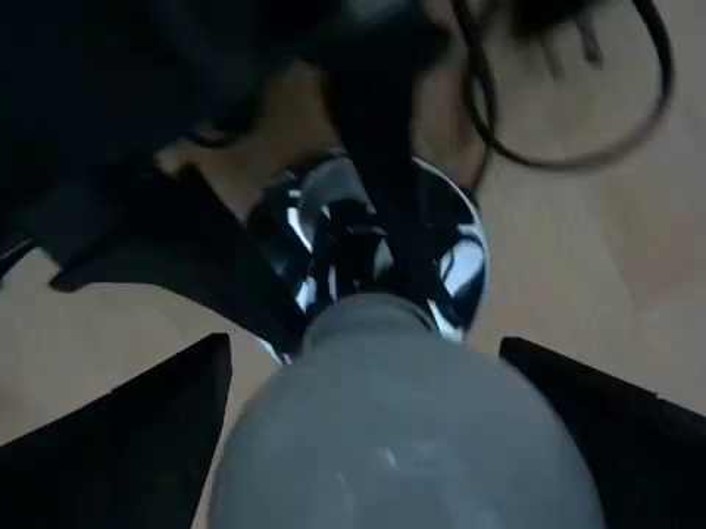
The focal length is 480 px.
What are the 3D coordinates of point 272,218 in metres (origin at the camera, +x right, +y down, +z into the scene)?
(-0.030, -0.017, 0.180)

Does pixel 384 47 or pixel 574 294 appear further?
pixel 574 294

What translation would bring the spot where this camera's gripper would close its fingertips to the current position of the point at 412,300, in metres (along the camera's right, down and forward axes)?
(0.015, -0.008, 0.040)

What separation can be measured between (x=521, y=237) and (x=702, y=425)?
151mm

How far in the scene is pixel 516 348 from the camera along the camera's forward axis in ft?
0.34

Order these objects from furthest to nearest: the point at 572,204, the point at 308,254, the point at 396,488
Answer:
the point at 572,204 → the point at 308,254 → the point at 396,488

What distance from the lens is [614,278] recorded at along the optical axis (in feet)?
0.73

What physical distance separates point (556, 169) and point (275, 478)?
0.18 metres

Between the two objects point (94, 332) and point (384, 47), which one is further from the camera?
point (94, 332)

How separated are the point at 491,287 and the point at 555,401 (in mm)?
137

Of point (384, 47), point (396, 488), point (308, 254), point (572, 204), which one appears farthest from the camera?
point (572, 204)

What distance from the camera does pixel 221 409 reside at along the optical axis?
9.7cm

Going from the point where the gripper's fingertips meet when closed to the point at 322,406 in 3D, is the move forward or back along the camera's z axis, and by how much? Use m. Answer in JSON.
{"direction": "back", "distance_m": 0.039}

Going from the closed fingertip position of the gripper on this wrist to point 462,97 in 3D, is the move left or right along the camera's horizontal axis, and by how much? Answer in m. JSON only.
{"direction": "right", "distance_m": 0.040}

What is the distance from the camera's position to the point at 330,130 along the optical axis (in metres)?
0.19

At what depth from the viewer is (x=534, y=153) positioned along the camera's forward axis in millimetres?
201

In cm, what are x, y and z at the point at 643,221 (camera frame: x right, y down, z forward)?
(12.5, -1.9, 21.5)

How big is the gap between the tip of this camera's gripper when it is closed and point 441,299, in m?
0.06

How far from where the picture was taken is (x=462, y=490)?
0.06 m

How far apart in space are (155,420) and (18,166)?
0.04 m

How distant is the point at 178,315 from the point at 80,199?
0.372ft

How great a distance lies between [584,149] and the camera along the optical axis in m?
0.20

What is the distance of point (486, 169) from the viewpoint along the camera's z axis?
0.20 metres

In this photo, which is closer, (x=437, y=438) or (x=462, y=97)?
(x=437, y=438)

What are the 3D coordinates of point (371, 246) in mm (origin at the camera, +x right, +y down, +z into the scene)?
(6, -6, 164)

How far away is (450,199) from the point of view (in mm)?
193

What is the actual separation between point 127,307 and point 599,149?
21.3 centimetres
